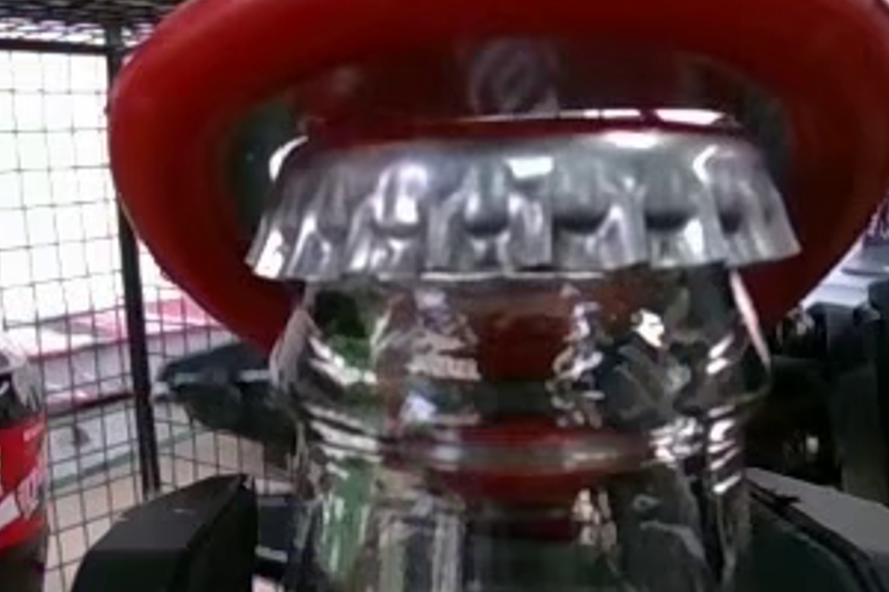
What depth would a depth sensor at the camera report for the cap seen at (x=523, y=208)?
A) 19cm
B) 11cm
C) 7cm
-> C) 7cm
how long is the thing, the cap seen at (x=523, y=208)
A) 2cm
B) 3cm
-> B) 3cm
